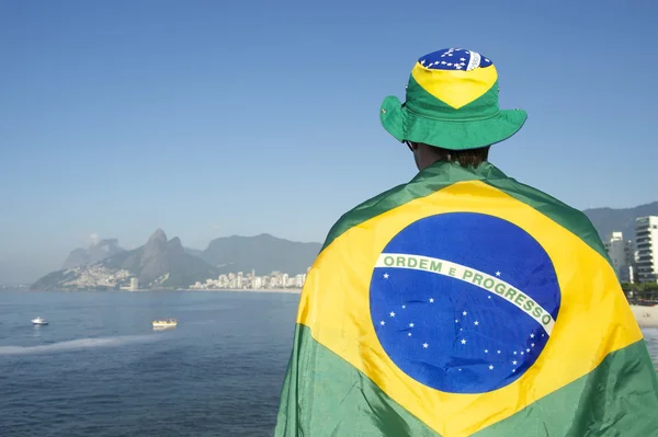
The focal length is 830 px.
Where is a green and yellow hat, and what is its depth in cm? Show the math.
Pixel: (451, 103)
Opposite edges: (382, 104), (524, 111)
Span in pixels = sqrt((524 - 382)**2 + (111 - 104)**2) = 142 px
Actual span ~ 34.0 cm
Depth = focal length * actual span / span in pixels = 830 * 34.0 / 142 = 198.7 cm
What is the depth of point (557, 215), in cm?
197.0
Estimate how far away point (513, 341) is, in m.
1.970
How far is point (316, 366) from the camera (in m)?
1.970
